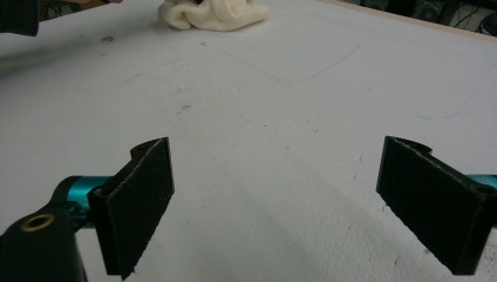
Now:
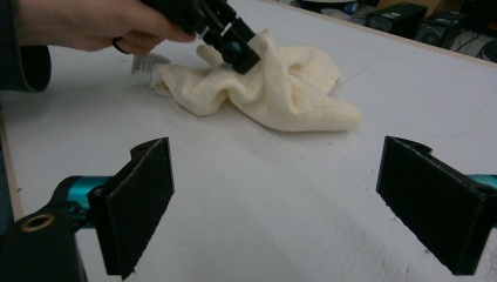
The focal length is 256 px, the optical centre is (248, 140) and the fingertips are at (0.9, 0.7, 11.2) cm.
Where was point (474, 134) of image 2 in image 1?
[468, 114]
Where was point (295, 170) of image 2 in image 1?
[280, 162]
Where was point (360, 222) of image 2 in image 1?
[346, 214]
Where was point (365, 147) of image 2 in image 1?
[352, 133]
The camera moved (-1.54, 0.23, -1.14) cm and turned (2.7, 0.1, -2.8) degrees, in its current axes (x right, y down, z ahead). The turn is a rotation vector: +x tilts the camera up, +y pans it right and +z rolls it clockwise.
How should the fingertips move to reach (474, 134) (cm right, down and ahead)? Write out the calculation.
Same point in image 1: (468, 114)
Lens distortion: small
With the camera's turn undone = (468, 114) rotated by (-2.7, -0.1, 2.8) degrees = (467, 137)
Shift in x = 467 - 474 = -7 px, too small to triangulate
Depth: about 23.4 cm
Right of the camera: about 20.9 cm
Down from the camera: about -0.6 cm
From the fingertips = (right, down, depth) - fingertips = (20.9, -0.6, 23.4) - (0.9, 0.7, 11.2) = (20.0, -1.3, 12.2) cm
Would closing now pinch that exact spot? no
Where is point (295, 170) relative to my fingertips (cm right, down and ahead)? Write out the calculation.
Same point in image 1: (280, 162)
Lens distortion: small
With the camera's turn undone = (280, 162) rotated by (-2.7, -0.1, 2.8) degrees = (278, 176)
Shift in x = 278 - 295 = -17 px
Pixels from centre = 278 - 248 = 30 px
Depth = (focal length * move right - pixels from centre * move ahead) / shift = (256 * (-1.54) - 30 * (-1.14)) / (-17) = (-394.24 - (-34.2)) / (-17) = -360.04 / (-17) = 21.2 cm
Right of the camera = (x - centre x) * depth / focal length = (295 - 248) * 21.2 / 256 = 3.9 cm
Down from the camera = (y - centre y) * depth / focal length = (170 - 140) * 21.2 / 256 = 2.5 cm
From the fingertips = (right, down, depth) - fingertips = (3.9, 2.5, 21.2) - (0.9, 0.7, 11.2) = (3.0, 1.8, 10.0) cm
Would closing now pinch that exact spot? no
